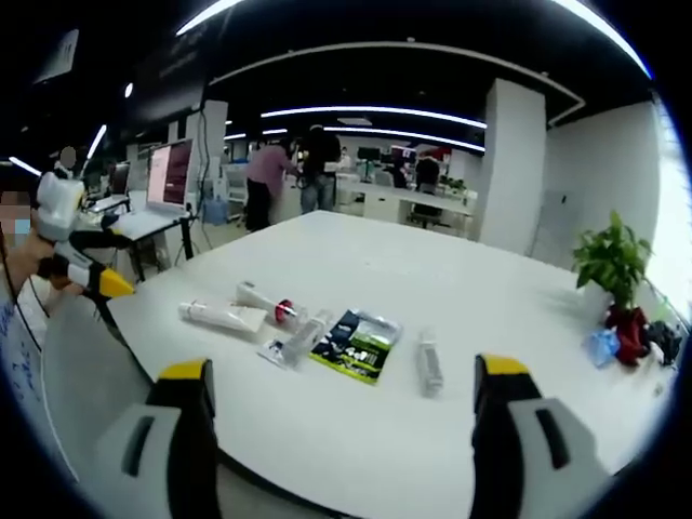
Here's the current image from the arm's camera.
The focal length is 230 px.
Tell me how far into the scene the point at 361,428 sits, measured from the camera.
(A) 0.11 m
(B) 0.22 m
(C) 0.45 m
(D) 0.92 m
(B)
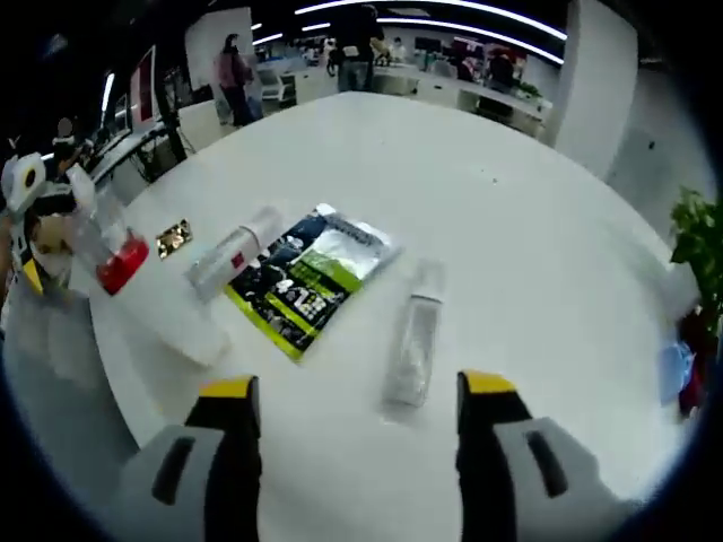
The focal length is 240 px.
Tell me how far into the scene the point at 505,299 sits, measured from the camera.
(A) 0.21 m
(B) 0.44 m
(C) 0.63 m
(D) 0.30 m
(A)
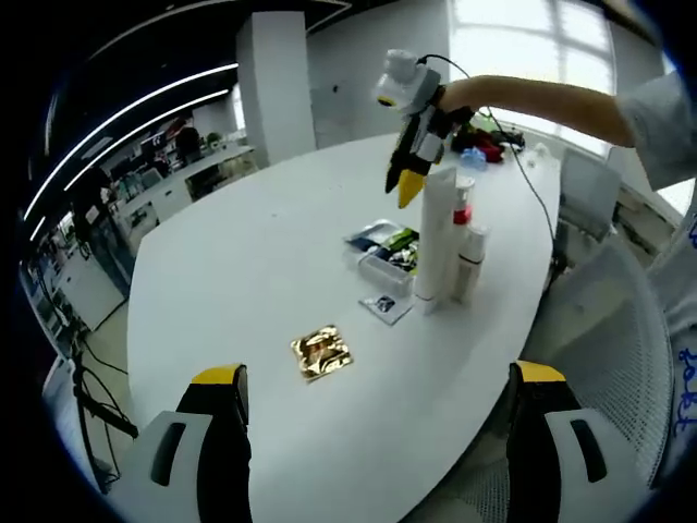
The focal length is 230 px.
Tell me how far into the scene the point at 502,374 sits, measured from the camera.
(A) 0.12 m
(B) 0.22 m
(B)
